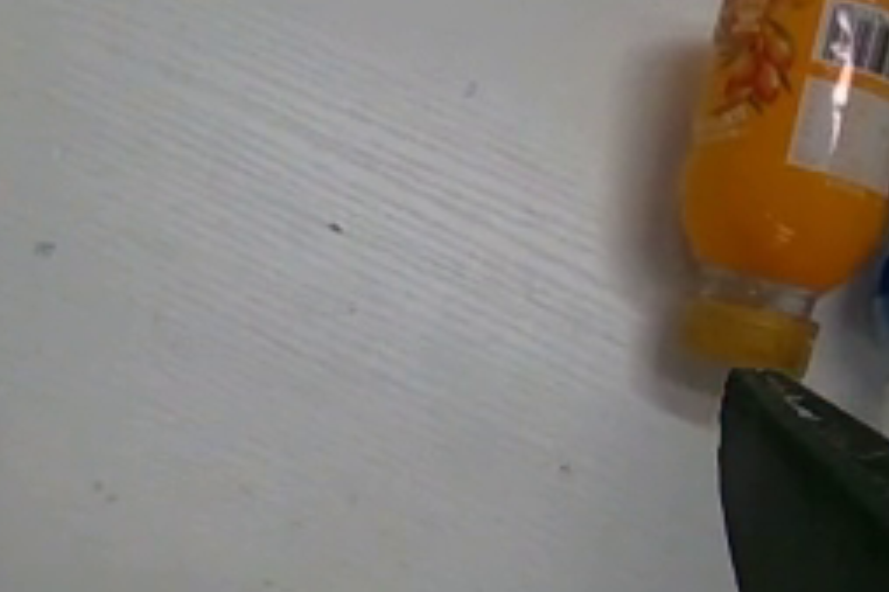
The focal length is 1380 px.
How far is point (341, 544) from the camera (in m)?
0.401
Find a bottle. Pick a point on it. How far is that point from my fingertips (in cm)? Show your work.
Where the fingertips would meet: pixel (330, 396), depth ≈ 14.9 cm
Bottle: pixel (813, 61), depth ≈ 40.0 cm
Forward = object depth − fingertip depth = 40.0 − 14.9 = 25.1 cm
Right of the fingertips ≈ 13.2 cm
Down from the fingertips ≈ -6.9 cm
Straight-line distance = √(forward² + right² + down²) = √(25.1² + 13.2² + (-6.9)²) = 29.2 cm
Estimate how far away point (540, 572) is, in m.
0.412
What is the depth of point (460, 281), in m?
0.428
